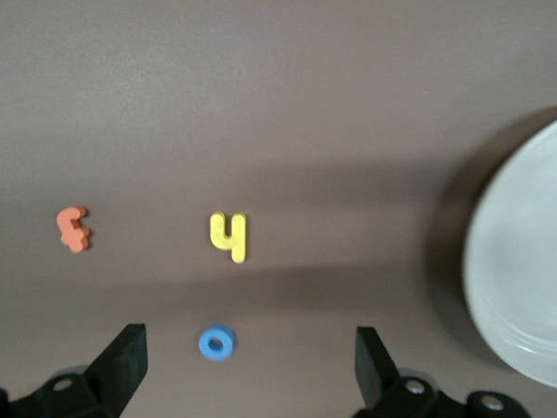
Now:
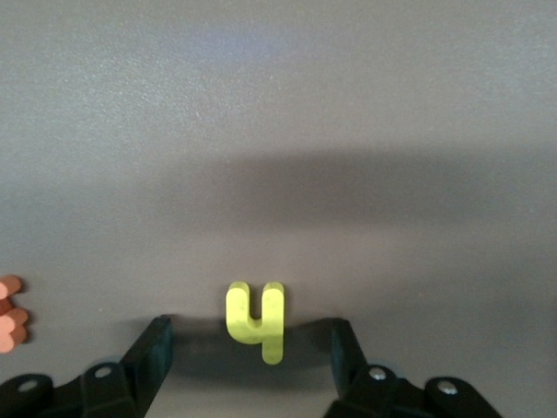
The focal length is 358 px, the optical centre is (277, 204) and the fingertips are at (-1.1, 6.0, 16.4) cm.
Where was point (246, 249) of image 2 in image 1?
[223, 192]
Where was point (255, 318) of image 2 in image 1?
[228, 234]
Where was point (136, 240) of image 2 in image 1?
[157, 187]
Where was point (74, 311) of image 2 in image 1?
[117, 230]
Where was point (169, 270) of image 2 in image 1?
[176, 204]
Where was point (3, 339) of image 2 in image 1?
[76, 244]
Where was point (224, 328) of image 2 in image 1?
[209, 239]
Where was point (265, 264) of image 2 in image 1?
[235, 202]
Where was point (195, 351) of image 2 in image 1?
[192, 254]
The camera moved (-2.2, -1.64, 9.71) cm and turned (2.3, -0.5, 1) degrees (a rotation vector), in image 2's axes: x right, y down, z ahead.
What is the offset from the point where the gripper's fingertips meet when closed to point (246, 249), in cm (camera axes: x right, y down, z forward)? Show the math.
Same point in image 1: (223, 192)
Lens distortion: small
With the camera's turn undone = (223, 192) rotated by (-2.3, 0.5, -1) degrees = (226, 207)
Disparity in y = 207 - 249 = -42 px
Pixels from centre = 207 - 204 = 3 px
Depth = (focal length × move down - pixels from centre × move ahead) / disparity = (358 × (-1.64) - 3 × 9.71) / (-42) = (-587.12 - 29.13) / (-42) = -616.25 / (-42) = 14.7 cm
Right of the camera = (x - centre x) × depth / focal length = (246 - 277) × 14.7 / 358 = -1.3 cm
Down from the camera = (y - centre y) × depth / focal length = (249 - 204) × 14.7 / 358 = 1.8 cm
Offset = (right, down, depth) - fingertips = (-1.3, 1.8, 14.7) - (-1.1, 6.0, 16.4) = (-0.2, -4.2, -1.7) cm
If I closed now, would that point be between the fingertips? no
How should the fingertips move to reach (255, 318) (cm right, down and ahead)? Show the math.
Same point in image 1: (228, 234)
Lens distortion: small
With the camera's turn undone = (228, 234) rotated by (-2.3, 0.5, -1) degrees = (232, 249)
Disparity in y = 249 - 318 = -69 px
Pixels from centre = 249 - 204 = 45 px
Depth = (focal length × move down - pixels from centre × move ahead) / disparity = (358 × (-1.64) - 45 × 9.71) / (-69) = (-587.12 - 436.95) / (-69) = -1024.07 / (-69) = 14.8 cm
Right of the camera = (x - centre x) × depth / focal length = (255 - 277) × 14.8 / 358 = -0.9 cm
Down from the camera = (y - centre y) × depth / focal length = (318 - 204) × 14.8 / 358 = 4.7 cm
Offset = (right, down, depth) - fingertips = (-0.9, 4.7, 14.8) - (-1.1, 6.0, 16.4) = (0.2, -1.3, -1.6) cm
If I closed now, would that point be between the fingertips? maybe
